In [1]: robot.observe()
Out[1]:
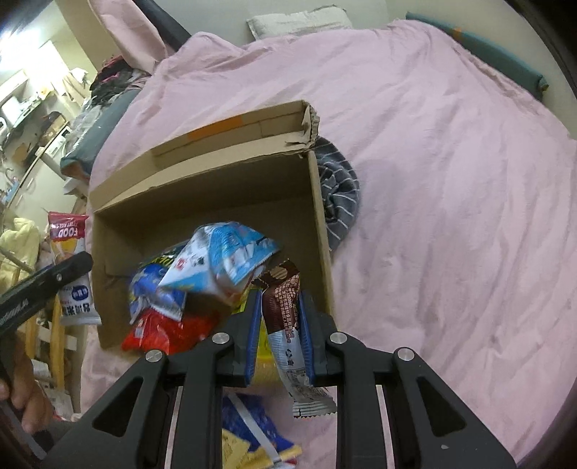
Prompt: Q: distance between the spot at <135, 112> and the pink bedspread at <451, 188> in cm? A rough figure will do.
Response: Approx. 76 cm.

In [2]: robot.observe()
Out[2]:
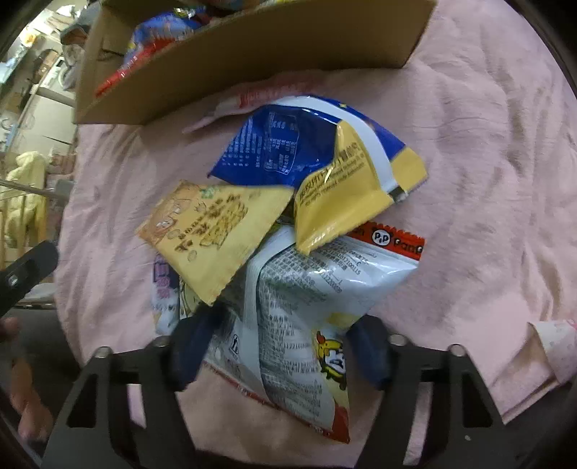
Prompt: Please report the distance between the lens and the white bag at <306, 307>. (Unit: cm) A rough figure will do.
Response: Approx. 8 cm.

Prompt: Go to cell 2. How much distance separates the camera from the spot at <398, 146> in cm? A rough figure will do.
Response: Approx. 7 cm.

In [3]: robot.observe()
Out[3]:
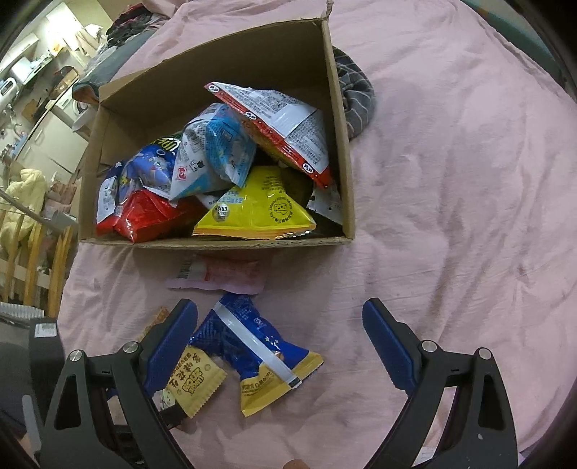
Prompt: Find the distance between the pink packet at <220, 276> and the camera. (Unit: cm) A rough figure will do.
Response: Approx. 20 cm.

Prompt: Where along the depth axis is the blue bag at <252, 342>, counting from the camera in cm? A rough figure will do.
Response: Approx. 14 cm.

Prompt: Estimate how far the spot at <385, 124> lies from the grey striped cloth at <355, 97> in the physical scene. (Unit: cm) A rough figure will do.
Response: Approx. 5 cm.

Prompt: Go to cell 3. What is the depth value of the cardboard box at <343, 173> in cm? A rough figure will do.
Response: Approx. 12 cm.

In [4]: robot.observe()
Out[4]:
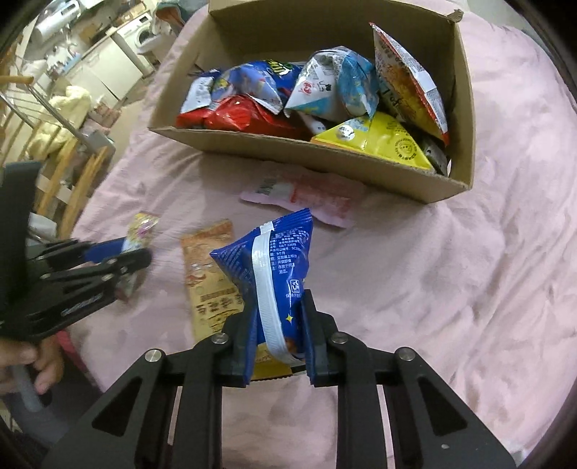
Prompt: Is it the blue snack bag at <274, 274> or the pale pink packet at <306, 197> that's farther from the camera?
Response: The pale pink packet.

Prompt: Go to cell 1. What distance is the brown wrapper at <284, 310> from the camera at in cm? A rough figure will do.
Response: Approx. 11 cm.

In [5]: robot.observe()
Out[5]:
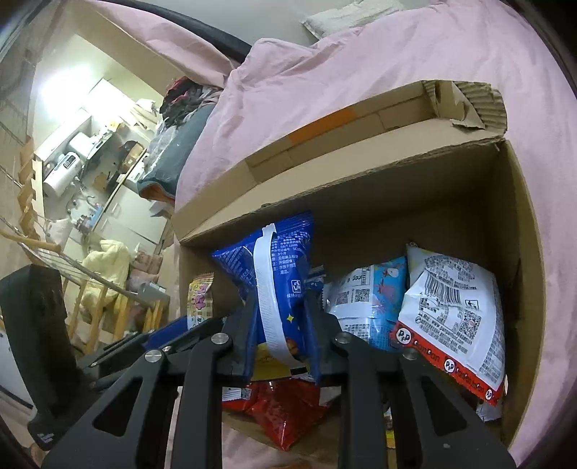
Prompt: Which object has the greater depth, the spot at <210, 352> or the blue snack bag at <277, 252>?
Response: The blue snack bag at <277, 252>.

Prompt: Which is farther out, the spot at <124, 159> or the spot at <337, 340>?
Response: The spot at <124, 159>.

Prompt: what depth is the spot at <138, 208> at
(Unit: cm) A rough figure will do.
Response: Approx. 221 cm.

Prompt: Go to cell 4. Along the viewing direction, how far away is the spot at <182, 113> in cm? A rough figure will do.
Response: Approx. 17 cm.

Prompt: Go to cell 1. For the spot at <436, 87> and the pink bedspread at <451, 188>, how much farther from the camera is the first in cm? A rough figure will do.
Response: Approx. 11 cm.

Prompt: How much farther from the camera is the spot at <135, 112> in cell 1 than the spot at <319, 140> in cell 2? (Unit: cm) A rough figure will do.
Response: 38 cm.

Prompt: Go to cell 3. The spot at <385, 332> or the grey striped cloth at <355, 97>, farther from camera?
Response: The grey striped cloth at <355, 97>.

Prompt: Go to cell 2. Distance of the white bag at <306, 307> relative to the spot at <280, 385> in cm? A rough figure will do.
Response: Approx. 4 cm.

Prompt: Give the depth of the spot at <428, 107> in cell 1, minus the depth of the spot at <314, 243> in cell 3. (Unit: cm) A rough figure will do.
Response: 21 cm.

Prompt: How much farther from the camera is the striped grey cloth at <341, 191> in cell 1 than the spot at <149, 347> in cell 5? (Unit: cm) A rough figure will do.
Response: 13 cm.

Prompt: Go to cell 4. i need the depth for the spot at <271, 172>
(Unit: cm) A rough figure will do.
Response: Approx. 22 cm.

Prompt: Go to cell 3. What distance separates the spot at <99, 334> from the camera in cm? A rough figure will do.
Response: Approx. 22 cm.

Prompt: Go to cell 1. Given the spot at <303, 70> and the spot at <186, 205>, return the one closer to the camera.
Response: The spot at <186, 205>.

